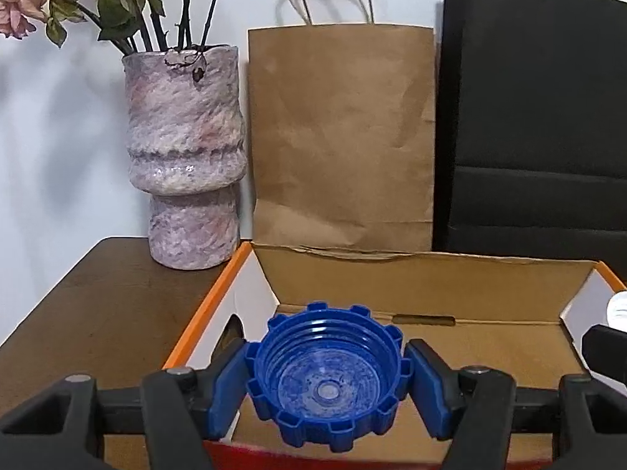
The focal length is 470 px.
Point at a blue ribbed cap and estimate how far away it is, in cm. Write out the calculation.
Position in the image: (328, 376)
Edge pixels: (250, 372), (410, 383)
Size in the image = √((410 - 250)² + (383 - 372)²) = 160 px
True size ≈ 4.7 cm
Distance from the camera = focal length × true size / size in the image = 470 × 4.7 / 160 = 13.8 cm
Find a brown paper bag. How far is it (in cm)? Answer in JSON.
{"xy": [342, 136], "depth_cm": 48.9}
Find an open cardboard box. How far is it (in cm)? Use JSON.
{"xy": [457, 285], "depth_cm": 40.4}
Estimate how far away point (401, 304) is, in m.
0.42
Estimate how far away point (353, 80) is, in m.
0.47
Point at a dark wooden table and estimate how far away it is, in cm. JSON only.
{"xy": [95, 294], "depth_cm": 45.0}
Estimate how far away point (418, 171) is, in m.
0.50
